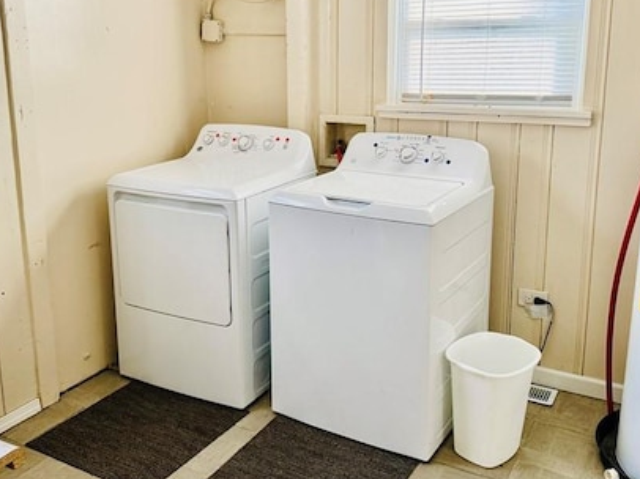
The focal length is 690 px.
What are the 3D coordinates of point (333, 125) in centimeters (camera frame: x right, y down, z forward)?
(6, -55, 328)

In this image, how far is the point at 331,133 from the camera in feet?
10.8

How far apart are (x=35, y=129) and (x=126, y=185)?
0.42 meters

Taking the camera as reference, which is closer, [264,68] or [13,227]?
[13,227]

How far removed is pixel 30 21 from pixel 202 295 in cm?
125

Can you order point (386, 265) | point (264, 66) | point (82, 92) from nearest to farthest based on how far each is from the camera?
point (386, 265) → point (82, 92) → point (264, 66)

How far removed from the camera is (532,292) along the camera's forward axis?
297cm

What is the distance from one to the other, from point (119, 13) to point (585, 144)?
80.0 inches

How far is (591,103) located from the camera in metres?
2.68

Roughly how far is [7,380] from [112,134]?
110 cm

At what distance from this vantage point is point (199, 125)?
3.55 metres

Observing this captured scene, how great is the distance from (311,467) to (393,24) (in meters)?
1.84

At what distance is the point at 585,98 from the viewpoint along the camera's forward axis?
8.81 feet

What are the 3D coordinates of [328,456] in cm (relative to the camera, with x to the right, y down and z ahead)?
(3, 79, 259)

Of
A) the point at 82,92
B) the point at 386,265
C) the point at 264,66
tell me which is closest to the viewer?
the point at 386,265

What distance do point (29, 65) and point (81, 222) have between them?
0.70 metres

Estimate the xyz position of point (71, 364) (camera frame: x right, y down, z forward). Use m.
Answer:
(-1.07, 0.54, 3.02)

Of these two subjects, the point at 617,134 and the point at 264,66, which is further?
the point at 264,66

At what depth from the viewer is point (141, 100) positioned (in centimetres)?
315

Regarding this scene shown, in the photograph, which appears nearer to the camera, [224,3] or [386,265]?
[386,265]

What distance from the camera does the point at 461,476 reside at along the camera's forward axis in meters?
2.47

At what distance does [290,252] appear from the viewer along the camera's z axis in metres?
2.60

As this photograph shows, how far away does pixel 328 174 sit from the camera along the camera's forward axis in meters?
2.98
